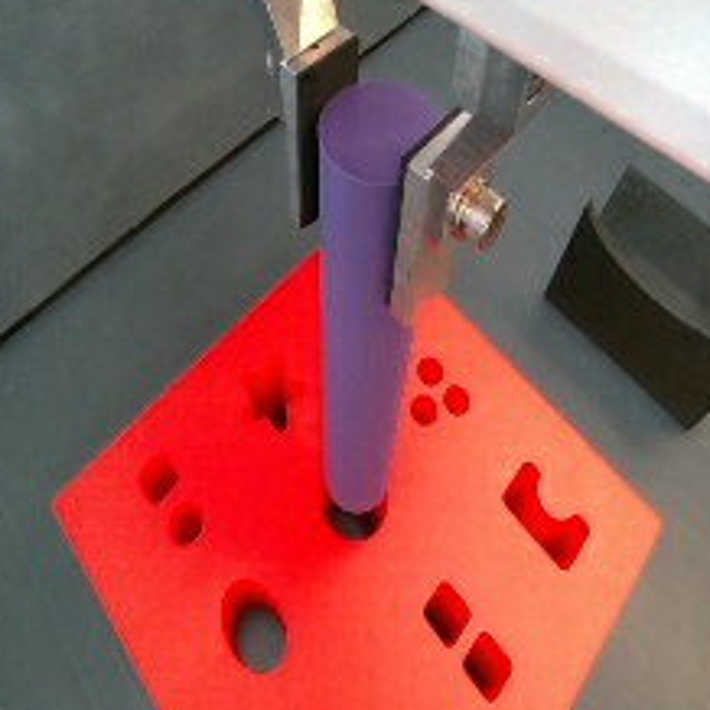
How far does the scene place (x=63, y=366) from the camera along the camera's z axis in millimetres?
342

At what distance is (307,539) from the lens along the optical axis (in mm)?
258

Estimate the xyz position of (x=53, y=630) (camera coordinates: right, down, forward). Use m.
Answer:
(-0.168, 0.115, 0.276)

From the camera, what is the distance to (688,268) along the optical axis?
15.56 inches

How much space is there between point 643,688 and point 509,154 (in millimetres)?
318

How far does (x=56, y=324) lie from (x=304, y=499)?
22.1 centimetres

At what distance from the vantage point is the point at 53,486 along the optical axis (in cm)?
30.8

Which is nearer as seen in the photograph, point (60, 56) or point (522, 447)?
point (522, 447)

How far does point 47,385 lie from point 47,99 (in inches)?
5.92

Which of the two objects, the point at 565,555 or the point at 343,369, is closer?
the point at 343,369

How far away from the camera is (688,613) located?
11.98 inches

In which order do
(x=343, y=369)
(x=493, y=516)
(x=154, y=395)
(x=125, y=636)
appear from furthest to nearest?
(x=154, y=395)
(x=493, y=516)
(x=125, y=636)
(x=343, y=369)

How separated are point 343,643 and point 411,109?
18.3 cm

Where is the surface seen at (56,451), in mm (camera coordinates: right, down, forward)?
(-191, 46, 318)

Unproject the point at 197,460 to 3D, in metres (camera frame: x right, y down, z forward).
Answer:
(-0.084, 0.043, 0.270)

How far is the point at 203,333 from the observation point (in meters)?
0.359

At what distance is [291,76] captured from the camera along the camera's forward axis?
13.1 cm

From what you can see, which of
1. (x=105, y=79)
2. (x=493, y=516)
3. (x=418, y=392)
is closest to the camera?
(x=493, y=516)

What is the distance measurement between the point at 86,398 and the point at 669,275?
43.3 centimetres

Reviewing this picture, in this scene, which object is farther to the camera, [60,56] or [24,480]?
[60,56]

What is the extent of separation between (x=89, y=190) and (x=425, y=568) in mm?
309

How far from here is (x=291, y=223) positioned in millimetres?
407

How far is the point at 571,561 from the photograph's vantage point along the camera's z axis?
26.8 cm
